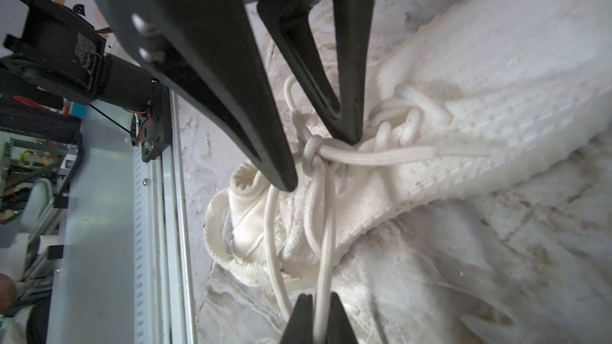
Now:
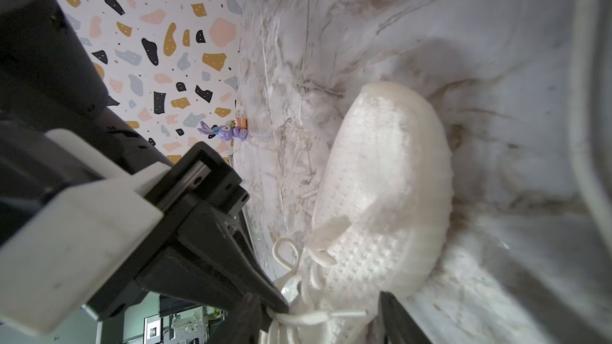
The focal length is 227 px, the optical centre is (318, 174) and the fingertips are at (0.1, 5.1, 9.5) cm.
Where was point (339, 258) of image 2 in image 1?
[464, 119]
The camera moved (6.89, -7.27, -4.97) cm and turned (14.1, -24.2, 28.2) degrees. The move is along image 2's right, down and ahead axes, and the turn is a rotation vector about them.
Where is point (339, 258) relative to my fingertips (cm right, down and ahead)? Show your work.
Match in image 1: (464, 119)
Lens distortion: small
With the camera's turn undone = (464, 119) rotated by (-14.1, 24.2, -28.2) degrees = (579, 52)
Parallax in x = 579 - 339 = 240 px
Pixels from centre = 579 - 318 = 261 px
Depth = (focal length × move right - pixels from centre × move ahead) / parallax = (227 × 6.89 - 261 × (-4.97)) / 240 = (1564.03 - (-1297.17)) / 240 = 2861.2 / 240 = 11.9 cm
Right of the camera ≈ 1.1 cm
Down from the camera ≈ 4.1 cm
From the fingertips = (right, down, depth) - fingertips = (1.1, 4.1, 11.9) - (0.1, 5.1, 9.5) = (1.0, -1.0, 2.4) cm
Between the fingers? no
